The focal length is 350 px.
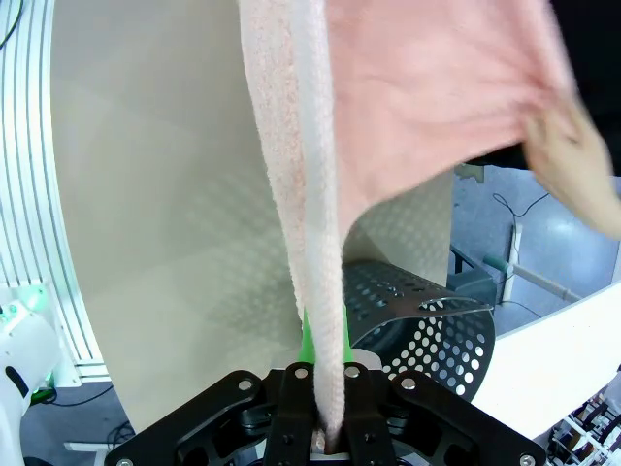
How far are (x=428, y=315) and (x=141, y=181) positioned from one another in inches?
15.01

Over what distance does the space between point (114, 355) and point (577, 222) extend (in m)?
2.66

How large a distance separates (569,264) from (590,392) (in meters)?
1.28

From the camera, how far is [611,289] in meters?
0.86

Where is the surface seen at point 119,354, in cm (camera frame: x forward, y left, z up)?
(47.3, 30.1, -18.1)

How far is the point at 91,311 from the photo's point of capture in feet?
1.45

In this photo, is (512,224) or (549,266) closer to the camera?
(512,224)

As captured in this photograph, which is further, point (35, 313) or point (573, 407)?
point (573, 407)

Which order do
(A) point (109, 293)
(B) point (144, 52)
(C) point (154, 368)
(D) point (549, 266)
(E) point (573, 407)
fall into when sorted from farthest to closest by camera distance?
(D) point (549, 266) > (E) point (573, 407) > (C) point (154, 368) > (A) point (109, 293) > (B) point (144, 52)

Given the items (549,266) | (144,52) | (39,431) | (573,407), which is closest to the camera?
(144,52)

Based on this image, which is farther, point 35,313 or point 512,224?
point 512,224

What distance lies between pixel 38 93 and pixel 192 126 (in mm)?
349

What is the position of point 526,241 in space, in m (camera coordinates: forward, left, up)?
(1.849, -1.297, -0.012)

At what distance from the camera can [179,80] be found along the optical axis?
39.6 cm

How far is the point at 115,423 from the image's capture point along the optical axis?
4.935 feet

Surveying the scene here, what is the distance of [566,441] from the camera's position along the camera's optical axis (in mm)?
2560

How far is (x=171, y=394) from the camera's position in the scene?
515mm

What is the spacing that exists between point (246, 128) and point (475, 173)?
57.82 inches

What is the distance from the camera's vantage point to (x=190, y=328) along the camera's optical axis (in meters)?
0.49

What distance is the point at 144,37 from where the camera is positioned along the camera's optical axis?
1.197 feet

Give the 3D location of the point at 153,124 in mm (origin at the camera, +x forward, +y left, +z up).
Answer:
(403, 203, 147)

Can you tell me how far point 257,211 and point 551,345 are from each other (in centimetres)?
88.8

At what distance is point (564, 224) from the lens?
6.301 ft
